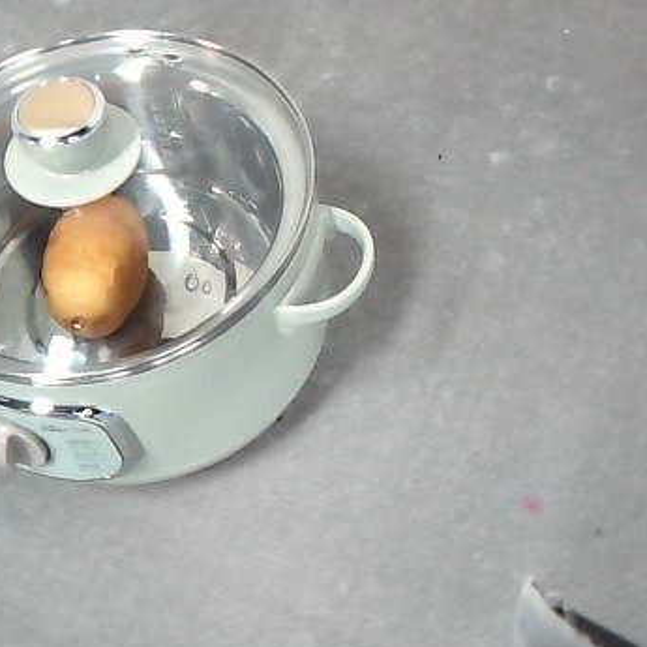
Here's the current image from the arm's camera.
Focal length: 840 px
1. Along the gripper's pointing direction, would the potato located at (x=98, y=250) lie beyond a 80 centimeters advance?
A) Yes
B) No
B)
2. Give the two-axis move, ignoring depth, that centers the gripper on the lid located at (x=218, y=186).
A) 1.4 centimeters to the left, 3.3 centimeters down
B) 1.4 centimeters to the left, 3.3 centimeters up
B)
3. Should the TCP slide left or right to align with the potato located at (x=98, y=250)?
A) right
B) left
B)
4. How far in the gripper's pointing direction does the lid located at (x=218, y=186) lie beyond the fingertips?
A) 22.0 centimeters
B) 11.4 centimeters
C) 42.5 centimeters
C)
